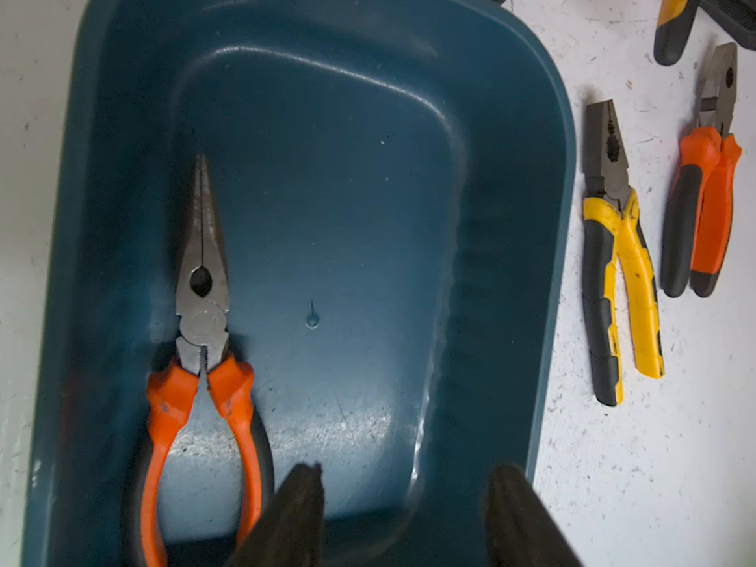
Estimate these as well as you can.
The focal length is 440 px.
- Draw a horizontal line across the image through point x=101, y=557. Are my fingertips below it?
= no
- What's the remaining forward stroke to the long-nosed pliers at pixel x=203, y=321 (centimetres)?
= 7.1
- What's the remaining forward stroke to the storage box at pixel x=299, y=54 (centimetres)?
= 13.4
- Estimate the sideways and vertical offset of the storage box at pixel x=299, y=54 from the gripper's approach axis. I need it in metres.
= left: 0.045; up: 0.070
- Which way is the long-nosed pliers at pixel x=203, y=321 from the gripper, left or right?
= left
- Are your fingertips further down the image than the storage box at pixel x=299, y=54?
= yes
